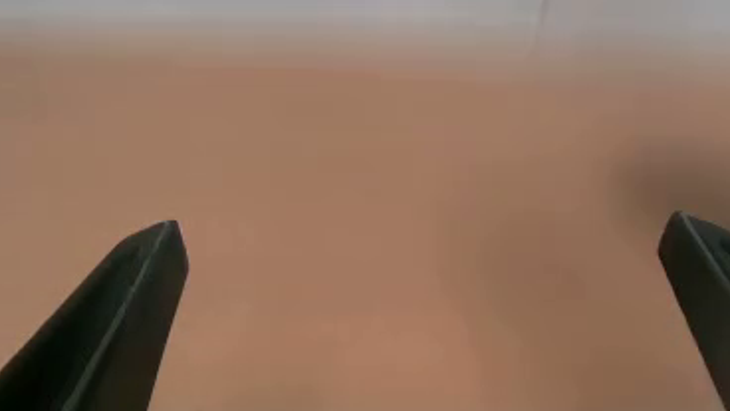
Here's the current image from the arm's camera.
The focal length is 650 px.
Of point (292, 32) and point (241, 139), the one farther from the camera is point (292, 32).
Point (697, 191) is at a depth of 0.551 metres.
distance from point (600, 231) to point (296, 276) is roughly 0.238 metres
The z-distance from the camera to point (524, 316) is 0.427 metres.
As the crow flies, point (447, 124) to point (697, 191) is 0.232 metres.
